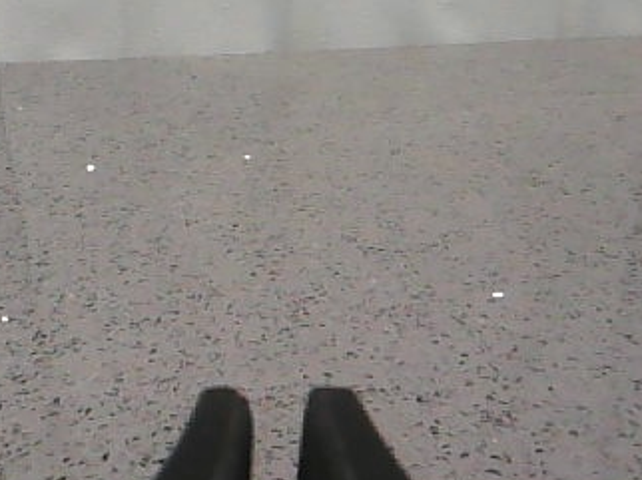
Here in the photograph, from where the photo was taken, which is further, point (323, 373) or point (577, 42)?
point (577, 42)

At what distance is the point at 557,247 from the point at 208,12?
1.082 ft

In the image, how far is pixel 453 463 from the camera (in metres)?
0.258

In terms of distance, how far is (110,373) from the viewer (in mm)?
295

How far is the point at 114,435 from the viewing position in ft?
0.883

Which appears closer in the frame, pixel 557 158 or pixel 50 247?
pixel 50 247

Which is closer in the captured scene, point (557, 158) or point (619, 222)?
point (619, 222)

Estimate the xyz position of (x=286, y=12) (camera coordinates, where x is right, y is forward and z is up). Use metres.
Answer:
(-0.023, 0.632, 0.148)

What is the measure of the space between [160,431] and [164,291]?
79mm

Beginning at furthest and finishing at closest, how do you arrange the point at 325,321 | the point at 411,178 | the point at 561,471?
the point at 411,178 > the point at 325,321 > the point at 561,471

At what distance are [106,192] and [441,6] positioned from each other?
0.302 metres

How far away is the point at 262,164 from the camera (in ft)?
1.464

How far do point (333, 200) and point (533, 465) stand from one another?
6.89 inches

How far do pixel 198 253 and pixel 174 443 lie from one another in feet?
0.364

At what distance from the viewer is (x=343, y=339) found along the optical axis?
1.020 ft

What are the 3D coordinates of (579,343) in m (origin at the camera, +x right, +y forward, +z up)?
(0.079, 0.308, -0.031)

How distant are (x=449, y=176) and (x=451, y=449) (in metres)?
0.187

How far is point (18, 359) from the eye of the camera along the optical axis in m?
0.304

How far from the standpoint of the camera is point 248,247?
1.214 feet

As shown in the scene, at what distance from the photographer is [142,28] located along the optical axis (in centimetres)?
61.3

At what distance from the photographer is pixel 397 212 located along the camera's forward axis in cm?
39.7

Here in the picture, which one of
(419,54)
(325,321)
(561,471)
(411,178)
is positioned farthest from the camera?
(419,54)

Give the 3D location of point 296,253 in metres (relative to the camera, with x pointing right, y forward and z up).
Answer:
(-0.009, 0.364, -0.005)
